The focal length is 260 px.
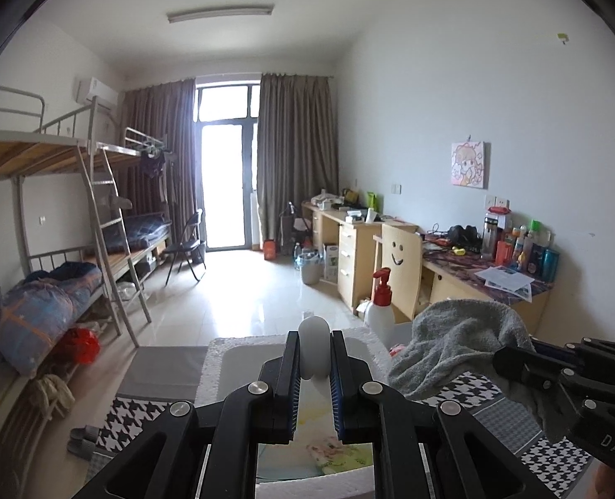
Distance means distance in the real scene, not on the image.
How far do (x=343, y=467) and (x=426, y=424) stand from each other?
0.622ft

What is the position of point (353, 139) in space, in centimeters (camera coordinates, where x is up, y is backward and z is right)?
(142.8, -304.5, 57.9)

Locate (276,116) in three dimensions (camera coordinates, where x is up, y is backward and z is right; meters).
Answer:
(1.914, -3.312, -0.445)

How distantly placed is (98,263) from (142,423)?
1712 mm

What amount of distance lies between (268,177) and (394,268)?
8.846ft

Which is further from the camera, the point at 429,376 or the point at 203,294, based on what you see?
the point at 203,294

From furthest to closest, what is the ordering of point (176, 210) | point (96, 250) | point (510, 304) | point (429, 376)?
1. point (176, 210)
2. point (96, 250)
3. point (510, 304)
4. point (429, 376)

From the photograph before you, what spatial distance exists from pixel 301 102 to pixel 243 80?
939mm

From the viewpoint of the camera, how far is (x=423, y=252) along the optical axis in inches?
45.04

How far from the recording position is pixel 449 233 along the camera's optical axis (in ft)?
4.24

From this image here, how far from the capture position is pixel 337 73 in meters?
3.25

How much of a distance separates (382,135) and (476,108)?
49.10 inches

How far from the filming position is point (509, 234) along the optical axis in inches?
39.81

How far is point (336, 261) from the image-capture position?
8.422 feet

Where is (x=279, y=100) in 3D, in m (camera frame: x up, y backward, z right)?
(2.180, -3.255, -0.410)

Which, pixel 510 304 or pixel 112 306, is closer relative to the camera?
pixel 510 304

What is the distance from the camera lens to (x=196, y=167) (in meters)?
3.30

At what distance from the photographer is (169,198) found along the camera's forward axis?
3092 mm

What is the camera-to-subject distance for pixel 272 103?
3.25m

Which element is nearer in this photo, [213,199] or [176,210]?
[176,210]

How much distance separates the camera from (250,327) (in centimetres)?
184.9

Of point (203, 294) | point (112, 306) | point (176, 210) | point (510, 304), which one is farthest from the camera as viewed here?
point (176, 210)

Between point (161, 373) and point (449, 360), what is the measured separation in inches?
18.06
